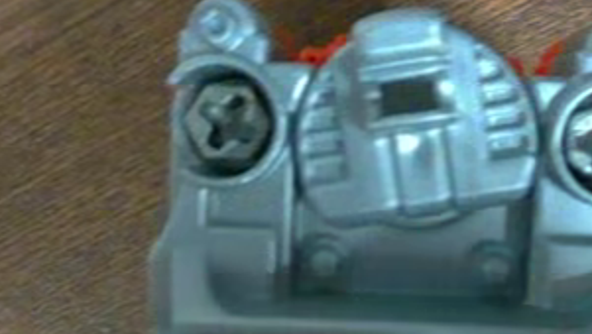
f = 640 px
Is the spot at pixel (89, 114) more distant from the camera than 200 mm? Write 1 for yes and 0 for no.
0

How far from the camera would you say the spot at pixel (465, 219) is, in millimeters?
It's about 67 mm away.

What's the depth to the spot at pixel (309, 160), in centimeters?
It's about 6.8 cm away.

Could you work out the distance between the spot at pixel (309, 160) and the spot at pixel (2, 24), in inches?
Close to 3.6 in.

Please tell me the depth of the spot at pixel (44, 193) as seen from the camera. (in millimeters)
Roughly 135 mm from the viewpoint.

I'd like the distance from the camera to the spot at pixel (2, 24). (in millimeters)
134 mm or so.

